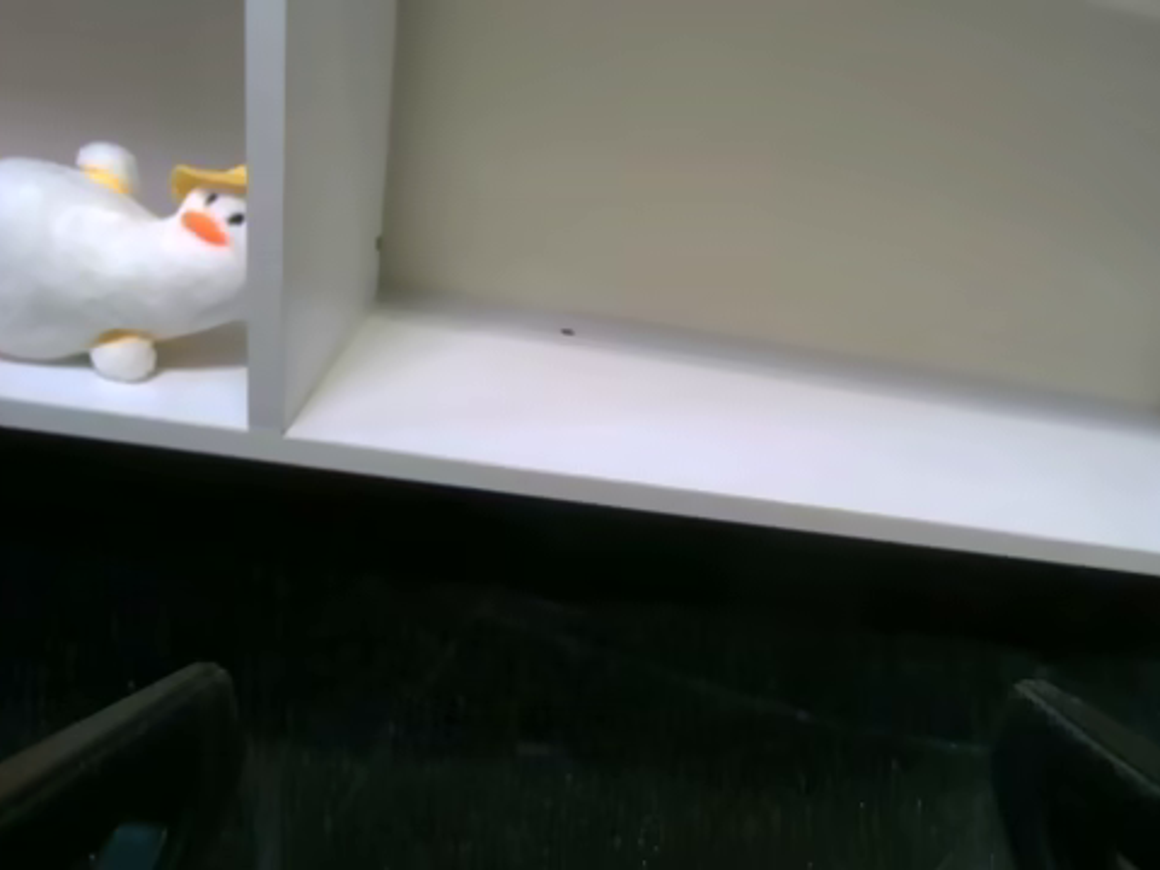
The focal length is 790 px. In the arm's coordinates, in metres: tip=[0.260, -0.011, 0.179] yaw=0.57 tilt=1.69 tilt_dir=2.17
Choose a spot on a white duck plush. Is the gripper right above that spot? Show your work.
White duck plush: at (78, 254)
Spot straight below the gripper: below the picture
Error right in the picture: about -0.204 m
Error up in the picture: about 0.187 m
Picture right, in the arm's axes = (cos(yaw), sin(yaw)) = (cos(0.57), sin(0.57)) = (0.842, 0.540)
Picture up, in the arm's axes = (-sin(yaw), cos(yaw)) = (-0.540, 0.842)
Move = error right * picture right + error up * picture up = -0.204 * (0.842, 0.540) + 0.187 * (-0.540, 0.842) = (-0.273, 0.047) m
New position = tip + move = (0.260, -0.011) + (-0.273, 0.047) = (-0.013, 0.036) m
Length of the move = sqrt((-0.273)^2 + 0.047^2) = 0.277 m
Lined up (within 0.02 m)? 0.277 >= 0.02, so no
